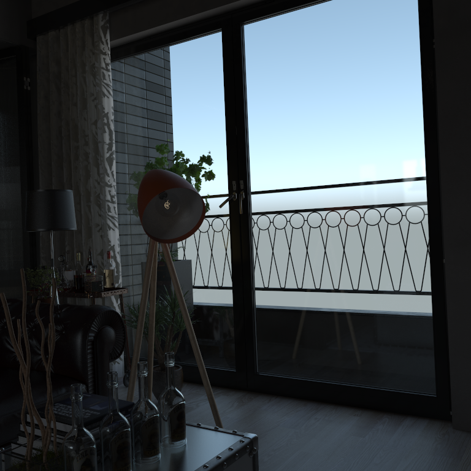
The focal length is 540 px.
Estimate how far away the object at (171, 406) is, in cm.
171.4
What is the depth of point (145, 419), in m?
1.56
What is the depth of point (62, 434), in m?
1.72
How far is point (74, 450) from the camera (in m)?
1.72
